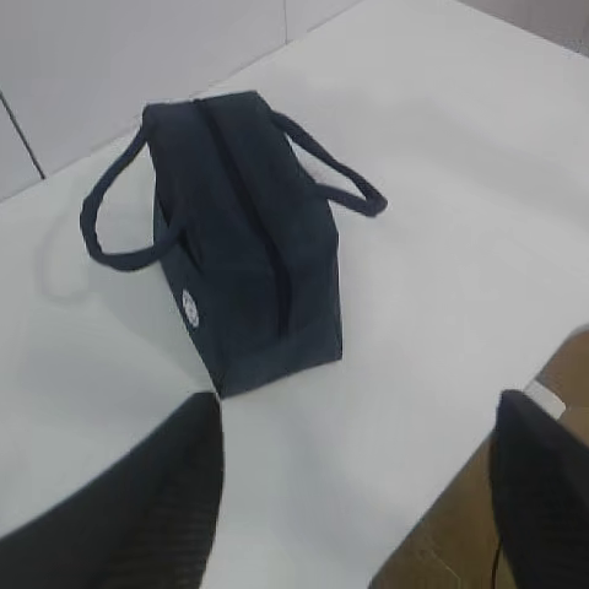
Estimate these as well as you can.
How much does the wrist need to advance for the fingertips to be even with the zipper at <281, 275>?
32.1 cm
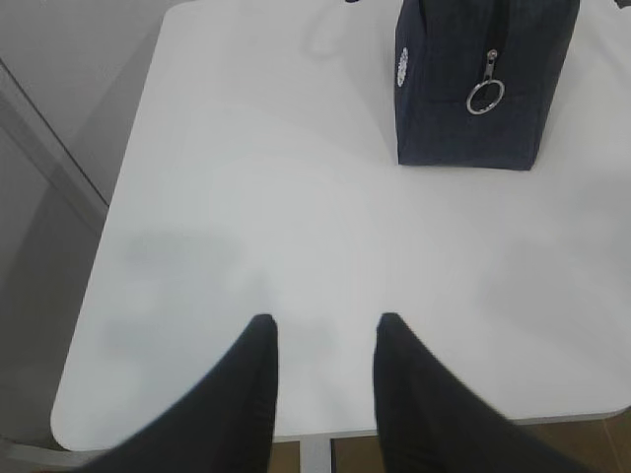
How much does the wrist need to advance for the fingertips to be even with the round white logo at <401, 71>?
37.2 cm
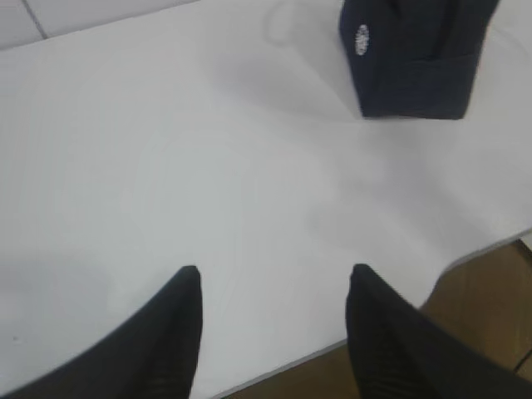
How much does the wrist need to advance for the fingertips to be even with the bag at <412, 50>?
34.7 cm
